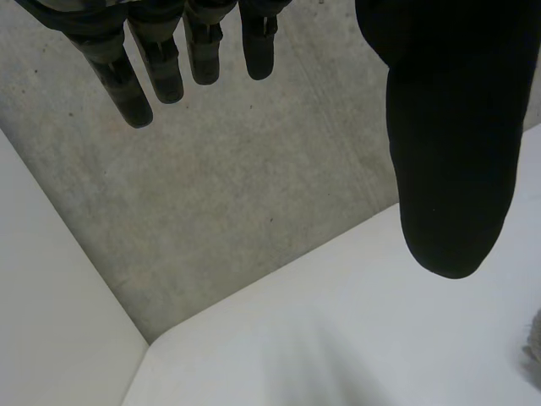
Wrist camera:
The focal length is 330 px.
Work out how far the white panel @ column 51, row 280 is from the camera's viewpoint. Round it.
54 cm
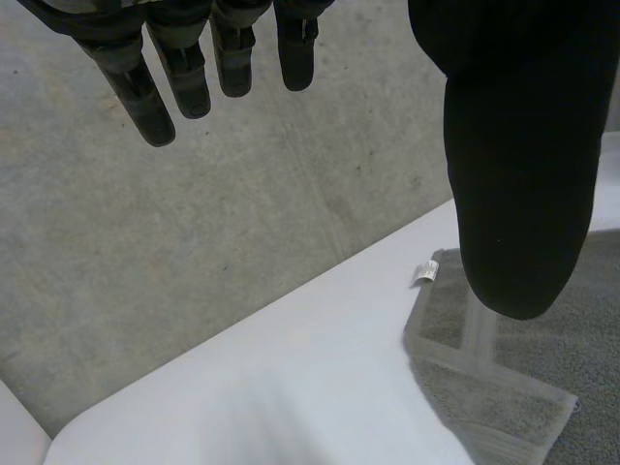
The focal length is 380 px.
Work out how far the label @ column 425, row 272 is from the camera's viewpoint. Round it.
58 cm
